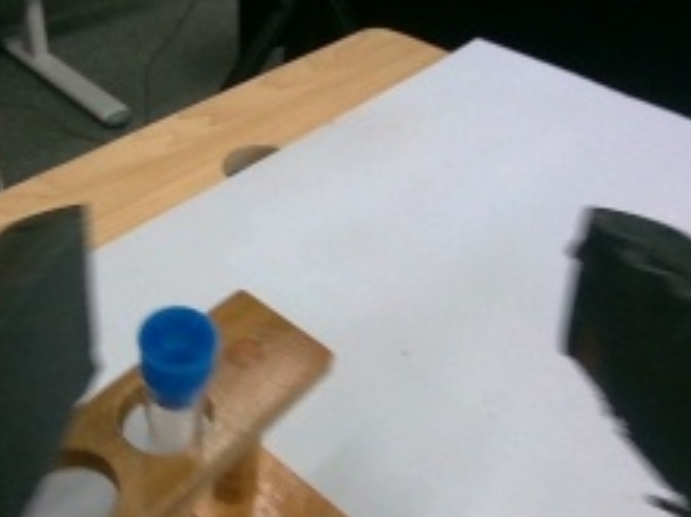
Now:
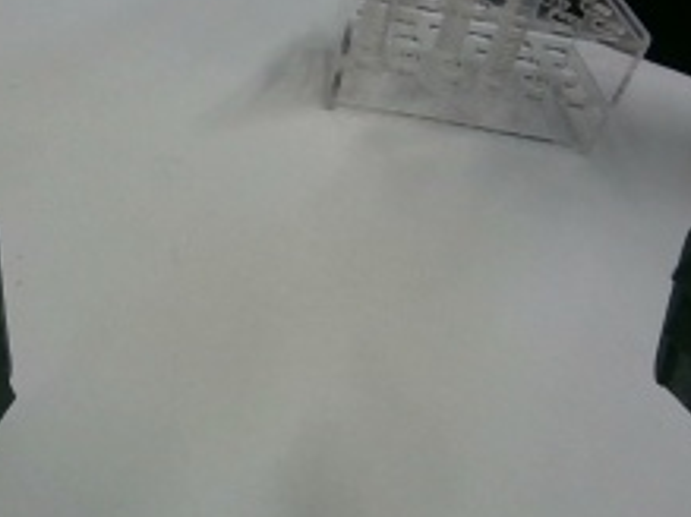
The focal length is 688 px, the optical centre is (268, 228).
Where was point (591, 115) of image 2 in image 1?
out of view
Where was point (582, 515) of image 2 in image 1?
out of view
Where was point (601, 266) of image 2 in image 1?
out of view
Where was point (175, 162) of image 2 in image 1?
[634, 505]
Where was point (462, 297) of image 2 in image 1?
out of view
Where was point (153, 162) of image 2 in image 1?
[606, 503]
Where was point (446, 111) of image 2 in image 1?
out of view
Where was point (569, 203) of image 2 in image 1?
out of view
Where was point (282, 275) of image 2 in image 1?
out of view
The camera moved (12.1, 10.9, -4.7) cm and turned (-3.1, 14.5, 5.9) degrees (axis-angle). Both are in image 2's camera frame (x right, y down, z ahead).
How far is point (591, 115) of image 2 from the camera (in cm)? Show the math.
Match in image 1: out of view, so can't triangulate
Depth by eye ≈ 38.2 cm
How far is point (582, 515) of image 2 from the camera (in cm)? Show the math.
Match in image 1: out of view, so can't triangulate
Depth by eye ≈ 22.1 cm
